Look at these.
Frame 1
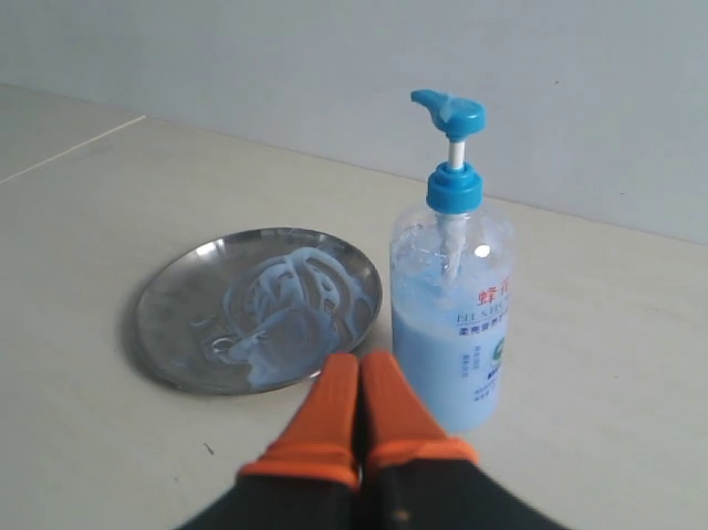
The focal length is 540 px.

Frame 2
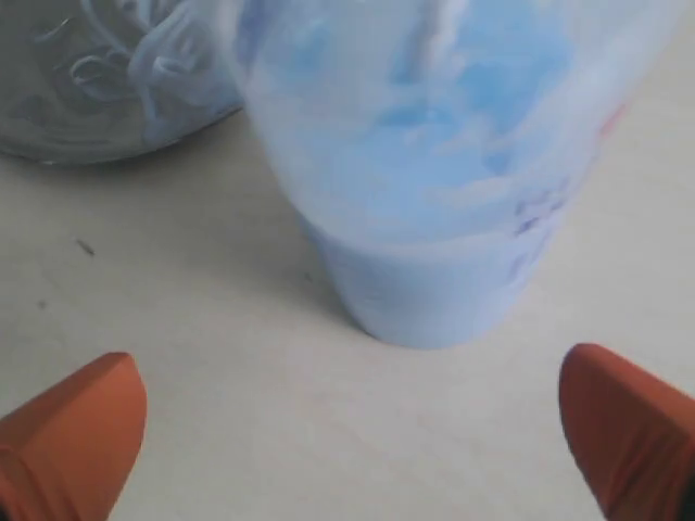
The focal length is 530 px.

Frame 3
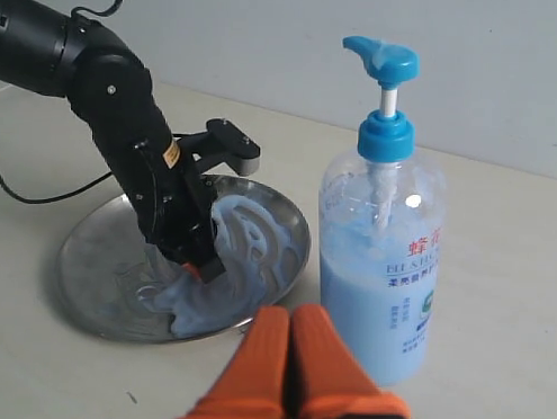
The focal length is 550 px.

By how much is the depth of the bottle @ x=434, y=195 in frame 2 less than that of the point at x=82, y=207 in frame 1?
70.0 centimeters
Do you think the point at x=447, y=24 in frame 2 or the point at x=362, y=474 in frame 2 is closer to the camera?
the point at x=447, y=24 in frame 2
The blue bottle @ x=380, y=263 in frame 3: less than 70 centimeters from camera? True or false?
true
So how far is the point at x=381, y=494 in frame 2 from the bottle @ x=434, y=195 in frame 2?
about 15.3 centimeters
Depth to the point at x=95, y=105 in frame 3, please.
about 40.2 centimeters
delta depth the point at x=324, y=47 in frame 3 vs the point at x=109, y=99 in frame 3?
about 35.2 centimeters
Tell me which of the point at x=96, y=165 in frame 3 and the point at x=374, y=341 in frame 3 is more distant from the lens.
the point at x=96, y=165 in frame 3
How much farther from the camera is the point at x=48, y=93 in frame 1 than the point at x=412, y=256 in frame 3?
87.3 centimeters
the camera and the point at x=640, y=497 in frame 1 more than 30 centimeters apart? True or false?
true
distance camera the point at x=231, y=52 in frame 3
about 85.1 centimeters
